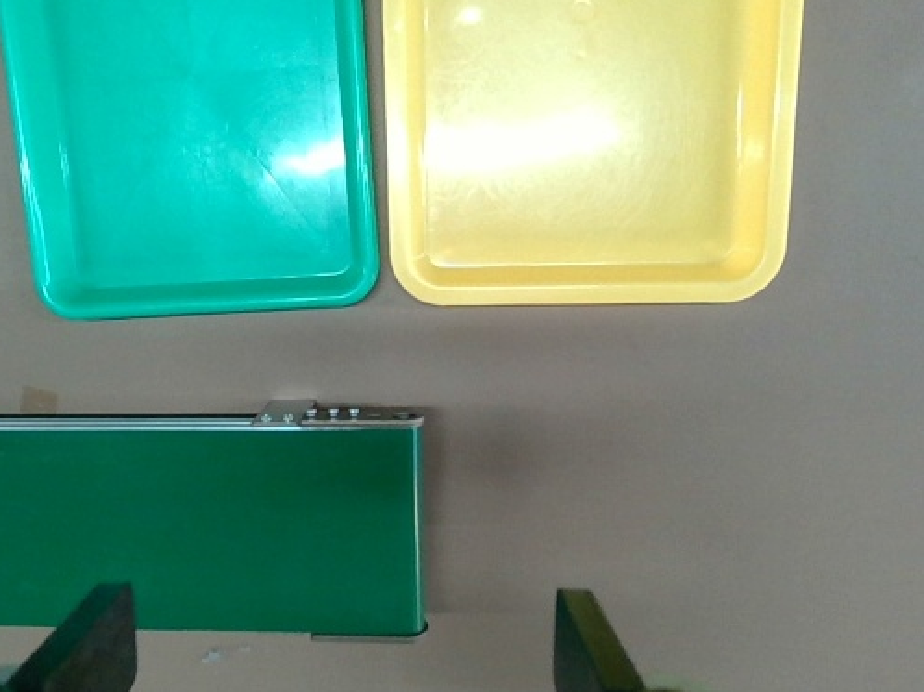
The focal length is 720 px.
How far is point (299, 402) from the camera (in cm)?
53.8
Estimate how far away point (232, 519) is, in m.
0.49
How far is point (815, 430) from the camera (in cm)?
52.1
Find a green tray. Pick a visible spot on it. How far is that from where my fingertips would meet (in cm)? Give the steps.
Where the fingertips would meet: at (352, 606), depth ≈ 16.4 cm
Green tray: at (182, 32), depth ≈ 50.6 cm
Forward = object depth − fingertip depth = 50.6 − 16.4 = 34.2 cm
Right of the fingertips ≈ -14.3 cm
Down from the fingertips ≈ -28.2 cm
Straight-line distance = √(forward² + right² + down²) = √(34.2² + (-14.3)² + (-28.2)²) = 46.6 cm
